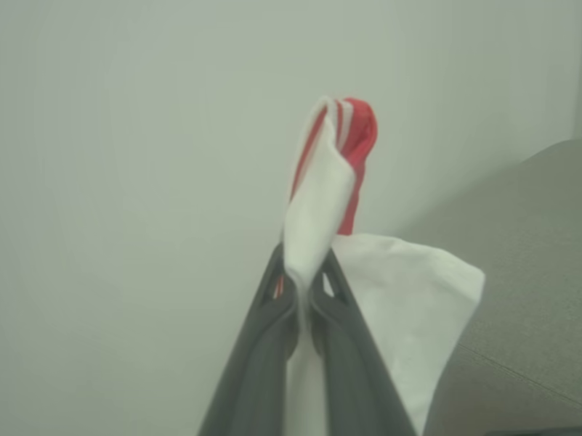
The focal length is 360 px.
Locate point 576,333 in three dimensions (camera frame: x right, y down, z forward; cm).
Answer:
(34.7, 14.1, 39.9)

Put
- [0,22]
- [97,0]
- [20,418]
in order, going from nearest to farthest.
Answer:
[0,22], [97,0], [20,418]

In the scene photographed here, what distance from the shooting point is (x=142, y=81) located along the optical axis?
20.12 inches

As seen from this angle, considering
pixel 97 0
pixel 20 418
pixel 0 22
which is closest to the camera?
pixel 0 22

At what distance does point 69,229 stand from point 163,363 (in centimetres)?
29.4

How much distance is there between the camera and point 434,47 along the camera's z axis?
0.82 m

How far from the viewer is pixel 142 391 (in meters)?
0.63

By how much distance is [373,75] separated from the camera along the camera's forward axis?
747 millimetres

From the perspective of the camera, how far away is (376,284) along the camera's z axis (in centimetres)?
11.5

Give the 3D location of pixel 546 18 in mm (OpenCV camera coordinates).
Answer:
(851, -668, 1109)

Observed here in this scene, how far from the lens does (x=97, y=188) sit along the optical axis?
0.51 metres

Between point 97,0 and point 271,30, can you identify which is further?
point 271,30

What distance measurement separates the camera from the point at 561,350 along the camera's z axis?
0.39 m

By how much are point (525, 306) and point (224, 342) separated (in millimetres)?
531

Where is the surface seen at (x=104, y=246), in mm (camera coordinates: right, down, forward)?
(-275, 42, 536)

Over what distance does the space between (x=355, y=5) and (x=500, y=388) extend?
0.68 meters

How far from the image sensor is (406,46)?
774 mm

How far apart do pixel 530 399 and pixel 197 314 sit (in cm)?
52.7

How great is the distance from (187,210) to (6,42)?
0.31 metres

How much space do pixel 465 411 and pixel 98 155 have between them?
607 mm

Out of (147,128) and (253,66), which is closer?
(147,128)

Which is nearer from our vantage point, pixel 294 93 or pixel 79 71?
pixel 79 71

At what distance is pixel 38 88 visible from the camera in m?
0.45
